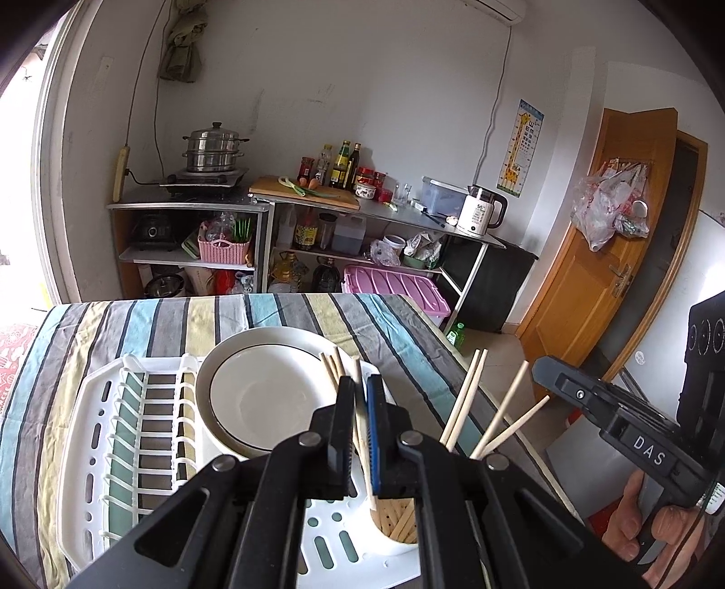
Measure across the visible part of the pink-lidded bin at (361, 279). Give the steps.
True size ≈ 59.2 cm
Edge pixels: (344, 270), (449, 308)
Size in pixels = √((449 - 344)² + (308 - 270)²) = 112 px
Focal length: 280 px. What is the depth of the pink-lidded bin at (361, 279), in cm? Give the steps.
Distance = focal length × true size / size in pixels = 280 × 59.2 / 112 = 148.0 cm
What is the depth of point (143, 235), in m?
0.960
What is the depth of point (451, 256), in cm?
160.3
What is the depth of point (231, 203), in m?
0.905
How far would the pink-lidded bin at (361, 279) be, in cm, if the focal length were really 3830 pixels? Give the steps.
Distance = focal length × true size / size in pixels = 3830 × 59.2 / 112 = 2024.4 cm
